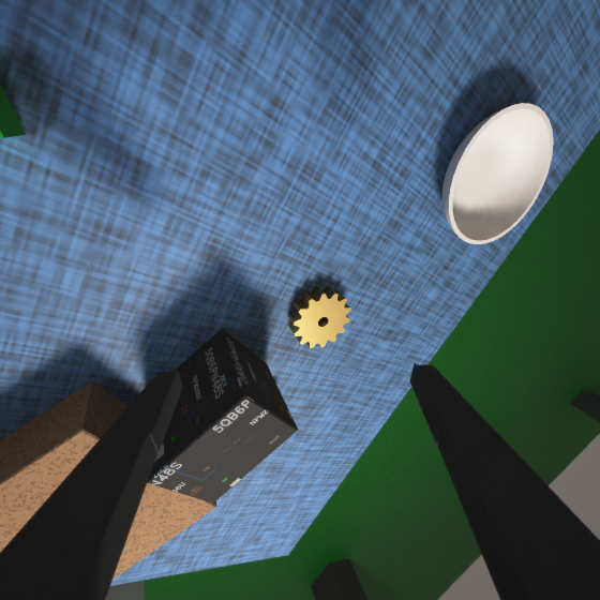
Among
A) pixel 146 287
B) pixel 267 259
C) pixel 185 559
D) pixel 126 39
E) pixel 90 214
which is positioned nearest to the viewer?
pixel 126 39

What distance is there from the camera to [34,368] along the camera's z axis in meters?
0.18

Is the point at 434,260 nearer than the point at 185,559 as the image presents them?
Yes

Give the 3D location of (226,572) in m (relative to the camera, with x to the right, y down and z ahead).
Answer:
(-0.394, 1.463, 1.722)

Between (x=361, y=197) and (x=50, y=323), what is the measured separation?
0.648ft

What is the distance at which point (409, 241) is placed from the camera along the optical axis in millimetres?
246

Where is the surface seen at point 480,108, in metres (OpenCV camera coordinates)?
(0.121, -0.129, 0.216)

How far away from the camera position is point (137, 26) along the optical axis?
13.4 cm

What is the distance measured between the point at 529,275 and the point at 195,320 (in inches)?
69.01

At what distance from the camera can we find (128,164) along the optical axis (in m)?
0.15

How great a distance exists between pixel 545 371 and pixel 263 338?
251.0 centimetres

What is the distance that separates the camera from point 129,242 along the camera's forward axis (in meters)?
0.17

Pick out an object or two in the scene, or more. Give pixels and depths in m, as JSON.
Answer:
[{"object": "box", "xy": [221, 421], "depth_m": 0.166}, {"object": "gear", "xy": [314, 311], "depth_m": 0.225}, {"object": "bowl", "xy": [497, 173], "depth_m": 0.242}]

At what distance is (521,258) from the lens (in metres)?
1.43

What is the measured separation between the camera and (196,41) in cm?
14.4

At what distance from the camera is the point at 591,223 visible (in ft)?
4.97

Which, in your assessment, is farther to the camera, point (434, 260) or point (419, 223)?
point (434, 260)

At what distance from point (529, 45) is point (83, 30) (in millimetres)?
255
